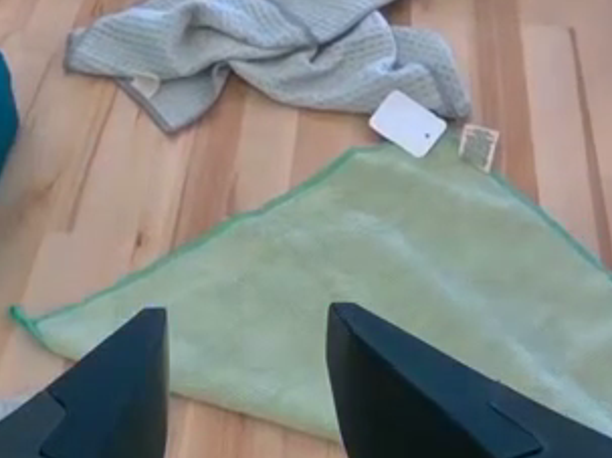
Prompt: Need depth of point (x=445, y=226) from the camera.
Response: Approximately 19.1 inches.

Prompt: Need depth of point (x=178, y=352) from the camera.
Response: Approximately 16.6 inches.

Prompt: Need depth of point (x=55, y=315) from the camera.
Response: Approximately 16.9 inches.

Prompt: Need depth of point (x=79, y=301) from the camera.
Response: Approximately 17.2 inches.

